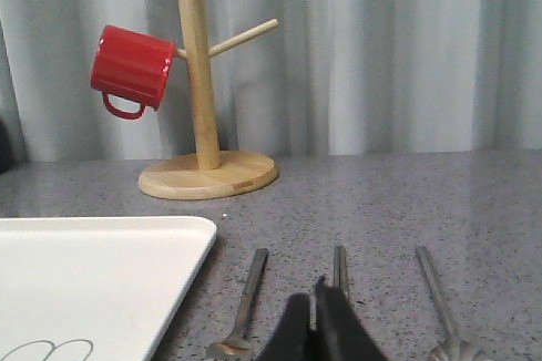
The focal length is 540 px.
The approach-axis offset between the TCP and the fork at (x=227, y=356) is 12 centimetres.
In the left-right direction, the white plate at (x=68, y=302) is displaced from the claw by 16 centimetres left.
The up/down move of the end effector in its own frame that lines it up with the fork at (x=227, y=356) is 10 centimetres down.
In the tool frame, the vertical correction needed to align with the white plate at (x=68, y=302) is 13 centimetres down.
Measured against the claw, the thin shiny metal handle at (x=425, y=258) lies right.
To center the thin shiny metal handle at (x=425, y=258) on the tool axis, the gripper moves 8 centimetres right and 12 centimetres down.
